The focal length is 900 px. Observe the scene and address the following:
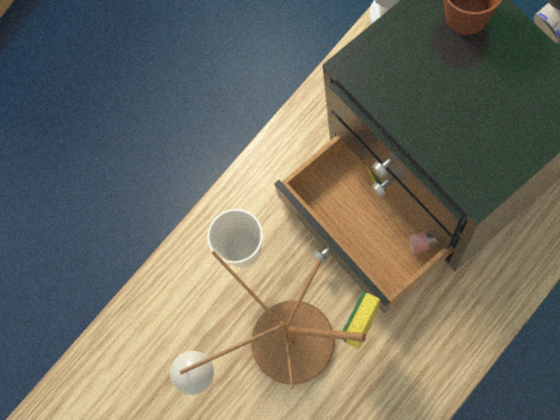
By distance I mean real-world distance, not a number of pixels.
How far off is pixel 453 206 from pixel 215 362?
54.3cm

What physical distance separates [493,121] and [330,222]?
1.345ft

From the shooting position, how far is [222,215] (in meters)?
1.424

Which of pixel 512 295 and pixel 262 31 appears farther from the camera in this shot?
pixel 262 31

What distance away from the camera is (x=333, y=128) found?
154.3 cm

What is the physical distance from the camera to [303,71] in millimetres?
2640

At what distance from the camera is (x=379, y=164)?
1368mm

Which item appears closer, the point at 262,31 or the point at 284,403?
the point at 284,403

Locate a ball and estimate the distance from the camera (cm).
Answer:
[193,376], 136.9 cm

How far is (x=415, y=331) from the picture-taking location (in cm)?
158.0

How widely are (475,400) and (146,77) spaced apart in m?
1.320

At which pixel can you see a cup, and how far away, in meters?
(236,237), 1.508 meters

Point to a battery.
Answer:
[423,241]

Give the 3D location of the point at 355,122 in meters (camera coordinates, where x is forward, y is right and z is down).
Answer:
(1.396, 0.118, -0.136)

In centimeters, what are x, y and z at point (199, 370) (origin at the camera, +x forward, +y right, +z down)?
(137.2, -12.3, 24.5)

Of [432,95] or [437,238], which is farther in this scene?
[437,238]

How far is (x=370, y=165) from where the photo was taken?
1.514m

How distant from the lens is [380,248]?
160.5cm

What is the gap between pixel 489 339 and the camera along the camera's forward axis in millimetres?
1564

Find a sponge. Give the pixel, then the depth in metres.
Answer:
(362, 317), 1.384 metres

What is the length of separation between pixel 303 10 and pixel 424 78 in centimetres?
141.2
